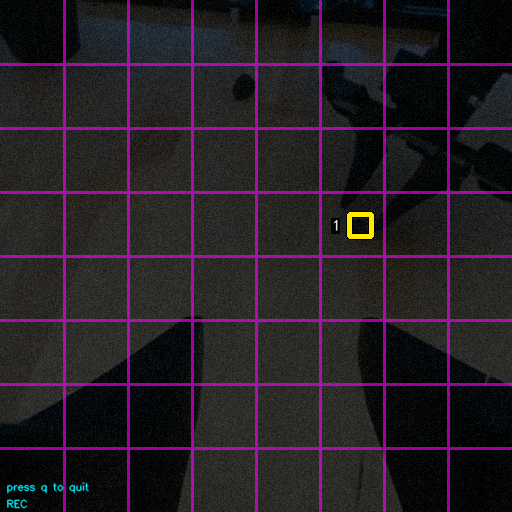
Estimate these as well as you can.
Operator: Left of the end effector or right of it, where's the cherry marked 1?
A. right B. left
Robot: A
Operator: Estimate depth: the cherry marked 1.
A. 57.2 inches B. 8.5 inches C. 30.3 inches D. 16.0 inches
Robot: D
